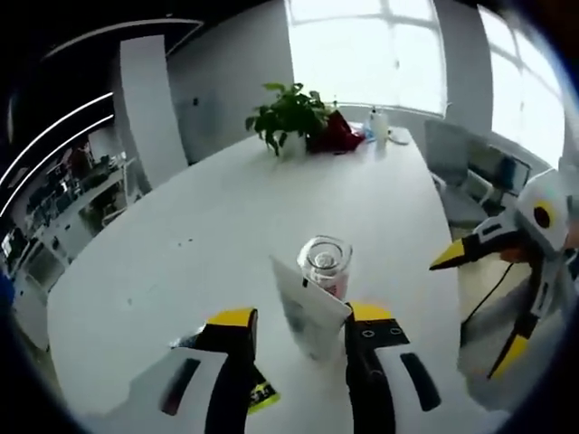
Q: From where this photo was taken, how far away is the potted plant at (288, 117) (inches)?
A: Close to 28.0 inches.
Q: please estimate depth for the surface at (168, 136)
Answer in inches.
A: Its depth is about 83.3 inches.
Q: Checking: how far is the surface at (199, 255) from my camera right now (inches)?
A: Somewhere near 15.3 inches.
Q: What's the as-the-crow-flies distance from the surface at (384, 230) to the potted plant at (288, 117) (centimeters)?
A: Close to 58.6 centimeters.
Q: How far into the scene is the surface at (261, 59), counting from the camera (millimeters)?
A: Maybe 1807 millimeters.
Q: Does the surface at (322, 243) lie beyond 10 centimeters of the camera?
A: yes
